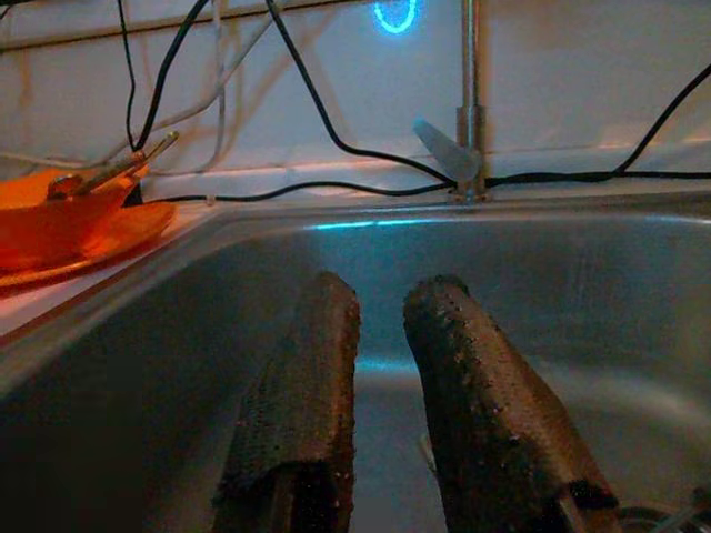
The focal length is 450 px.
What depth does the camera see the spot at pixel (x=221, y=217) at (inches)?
Approx. 18.4 in.
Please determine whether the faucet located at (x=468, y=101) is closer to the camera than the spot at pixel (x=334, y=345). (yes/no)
No.
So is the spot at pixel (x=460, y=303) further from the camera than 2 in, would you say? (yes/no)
Yes.
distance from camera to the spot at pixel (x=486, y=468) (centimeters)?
Approx. 6.1 cm.
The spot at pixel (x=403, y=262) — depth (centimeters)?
Approx. 42.9 cm.
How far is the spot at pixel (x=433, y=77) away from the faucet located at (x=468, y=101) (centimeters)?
Approx. 6.7 cm.
